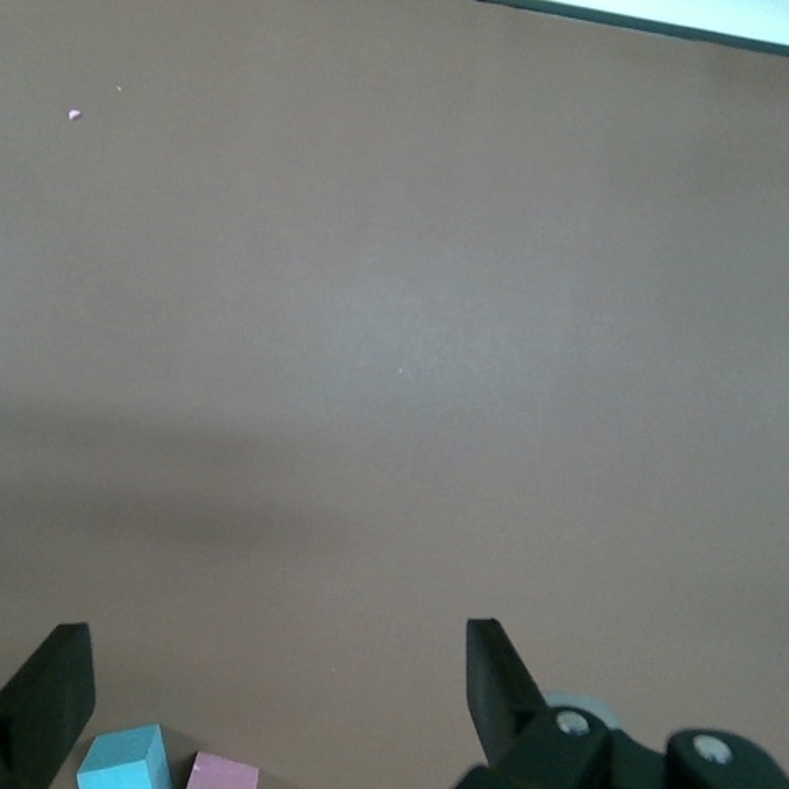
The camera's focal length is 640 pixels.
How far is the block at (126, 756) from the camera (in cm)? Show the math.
Actual size: about 7.0 cm
Endpoints: (86, 756), (166, 756)
Size in pixels = 166 - 86 = 80 px
Depth = focal length * actual size / size in pixels = 640 * 7.0 / 80 = 56.0 cm
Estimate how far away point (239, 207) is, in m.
0.568
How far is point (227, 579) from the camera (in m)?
0.582
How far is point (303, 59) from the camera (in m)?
0.564
